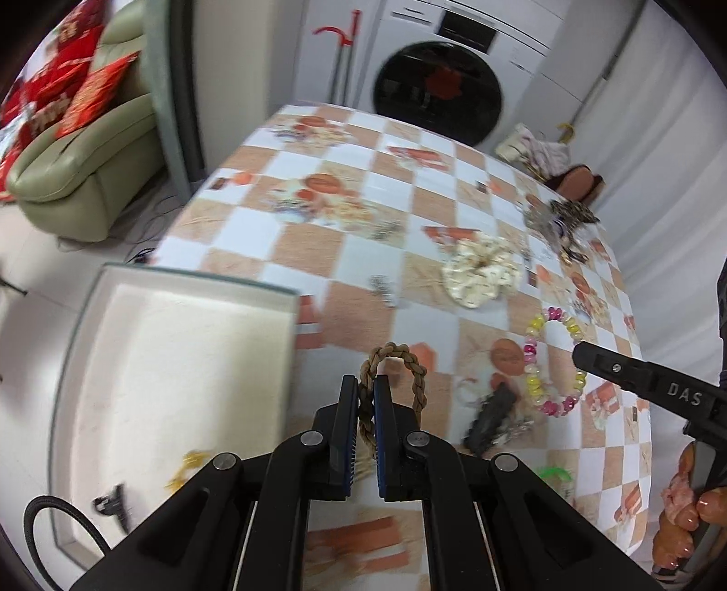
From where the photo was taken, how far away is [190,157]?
817 mm

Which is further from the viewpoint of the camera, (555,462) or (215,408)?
(555,462)

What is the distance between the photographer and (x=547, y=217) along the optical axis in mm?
393

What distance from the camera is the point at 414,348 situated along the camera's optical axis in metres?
0.25

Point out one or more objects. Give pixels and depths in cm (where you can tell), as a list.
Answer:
- table [318, 245]: 29.0 cm
- bracelet [553, 362]
- small black clip [112, 499]

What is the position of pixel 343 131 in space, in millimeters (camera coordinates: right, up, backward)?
(-34, 274, -415)

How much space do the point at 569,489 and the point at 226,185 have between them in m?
0.56

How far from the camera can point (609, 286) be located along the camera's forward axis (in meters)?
0.40

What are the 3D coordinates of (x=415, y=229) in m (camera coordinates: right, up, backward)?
(0.063, 0.080, -0.332)

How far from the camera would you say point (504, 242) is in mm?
282

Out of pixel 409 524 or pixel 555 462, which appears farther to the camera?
pixel 555 462

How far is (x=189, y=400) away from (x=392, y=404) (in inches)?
6.95

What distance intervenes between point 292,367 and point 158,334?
13.0 cm

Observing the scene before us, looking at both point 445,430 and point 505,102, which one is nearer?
point 445,430

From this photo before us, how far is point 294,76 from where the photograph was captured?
2.756 ft

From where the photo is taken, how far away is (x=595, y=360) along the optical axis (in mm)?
135

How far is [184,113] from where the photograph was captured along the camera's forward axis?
661 millimetres

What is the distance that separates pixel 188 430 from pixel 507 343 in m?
0.32
